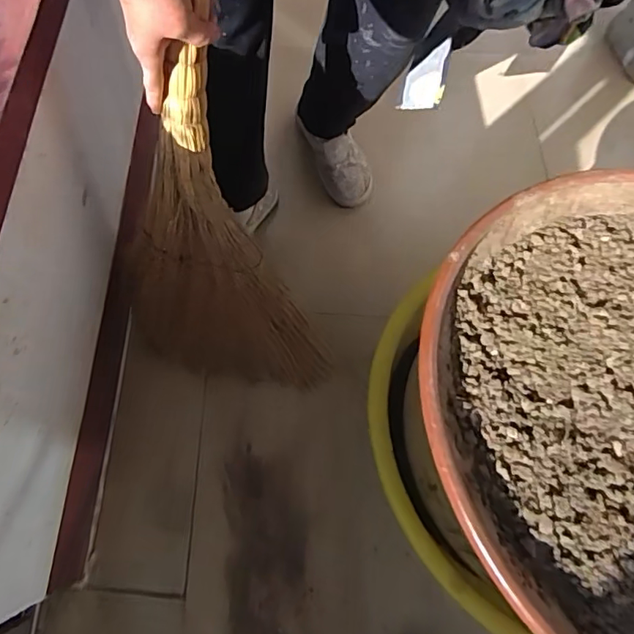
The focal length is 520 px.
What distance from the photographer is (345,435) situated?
0.82m

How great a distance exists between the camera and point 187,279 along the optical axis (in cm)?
67.2

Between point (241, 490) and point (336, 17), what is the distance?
666 millimetres

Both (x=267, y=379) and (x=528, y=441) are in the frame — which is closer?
(x=528, y=441)

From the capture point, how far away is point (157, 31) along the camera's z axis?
1.230ft

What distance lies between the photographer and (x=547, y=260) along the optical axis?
569mm

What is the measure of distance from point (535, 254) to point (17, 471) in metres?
0.56

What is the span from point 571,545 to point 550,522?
0.02m

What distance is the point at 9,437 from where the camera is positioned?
0.46m

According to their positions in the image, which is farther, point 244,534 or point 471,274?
point 244,534

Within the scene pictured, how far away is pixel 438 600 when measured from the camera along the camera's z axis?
2.617 feet

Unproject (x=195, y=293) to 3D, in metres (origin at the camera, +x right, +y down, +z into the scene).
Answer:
(-0.170, -0.036, 0.694)

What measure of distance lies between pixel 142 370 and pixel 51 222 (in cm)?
36.3

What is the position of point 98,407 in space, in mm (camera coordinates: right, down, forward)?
(-337, 133, 782)

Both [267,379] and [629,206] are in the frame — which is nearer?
[629,206]

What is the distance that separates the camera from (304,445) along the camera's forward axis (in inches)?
31.79

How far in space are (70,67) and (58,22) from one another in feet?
0.17

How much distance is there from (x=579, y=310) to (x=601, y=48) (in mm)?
867

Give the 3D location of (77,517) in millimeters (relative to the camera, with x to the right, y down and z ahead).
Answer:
(-339, 271, 737)

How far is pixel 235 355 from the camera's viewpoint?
78.6 centimetres

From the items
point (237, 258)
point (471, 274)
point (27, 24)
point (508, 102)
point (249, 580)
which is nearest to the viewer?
point (27, 24)

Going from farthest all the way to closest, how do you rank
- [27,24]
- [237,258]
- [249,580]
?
[249,580], [237,258], [27,24]

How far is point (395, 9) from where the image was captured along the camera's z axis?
0.52 metres
